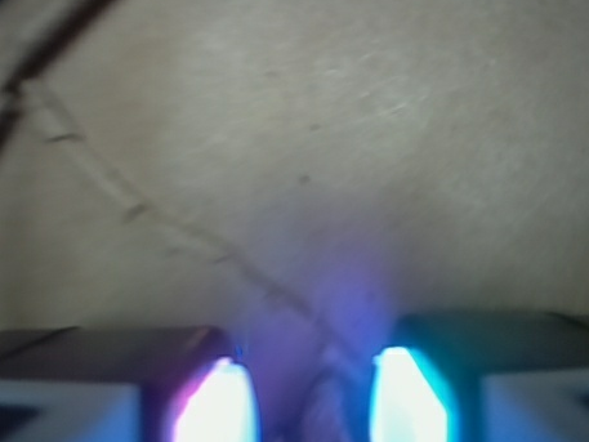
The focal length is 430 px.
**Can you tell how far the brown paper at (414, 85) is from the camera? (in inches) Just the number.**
2.4

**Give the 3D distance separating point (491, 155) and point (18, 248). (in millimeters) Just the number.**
76

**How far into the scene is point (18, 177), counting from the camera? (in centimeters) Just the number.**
6.7

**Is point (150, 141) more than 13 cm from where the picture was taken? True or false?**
False

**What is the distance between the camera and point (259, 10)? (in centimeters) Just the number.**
6.2

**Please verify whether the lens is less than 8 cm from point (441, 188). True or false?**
True

